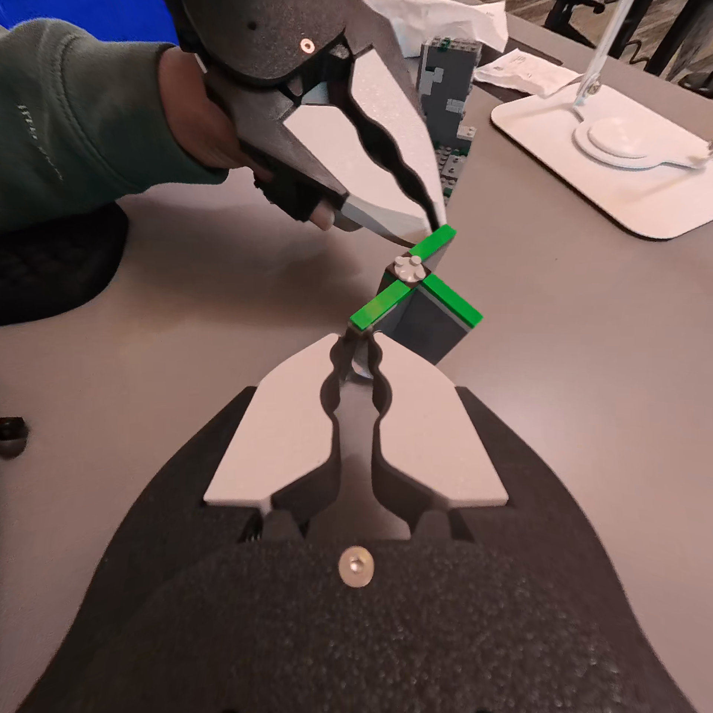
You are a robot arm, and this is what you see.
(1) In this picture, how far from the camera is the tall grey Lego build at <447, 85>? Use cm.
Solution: 26.0 centimetres
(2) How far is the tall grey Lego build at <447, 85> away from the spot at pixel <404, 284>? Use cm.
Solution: 24.6 centimetres
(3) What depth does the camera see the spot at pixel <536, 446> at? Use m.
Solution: 0.175 metres
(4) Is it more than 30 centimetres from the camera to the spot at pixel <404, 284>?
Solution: nope
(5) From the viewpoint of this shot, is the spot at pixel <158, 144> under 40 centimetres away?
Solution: yep
